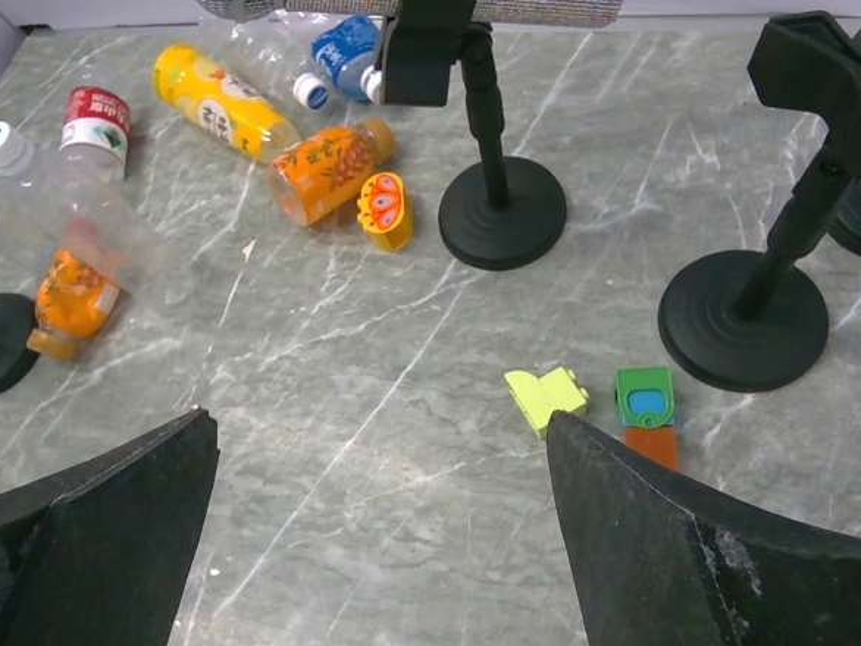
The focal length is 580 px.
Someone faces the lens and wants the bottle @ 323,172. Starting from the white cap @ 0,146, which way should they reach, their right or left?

Left.

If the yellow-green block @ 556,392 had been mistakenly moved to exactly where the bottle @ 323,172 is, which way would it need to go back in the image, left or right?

Right.

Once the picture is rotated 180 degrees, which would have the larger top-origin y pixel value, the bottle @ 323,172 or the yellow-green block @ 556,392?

The bottle.

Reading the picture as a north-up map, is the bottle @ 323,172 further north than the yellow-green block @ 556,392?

Yes.

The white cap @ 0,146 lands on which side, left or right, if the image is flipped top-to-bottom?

Left.

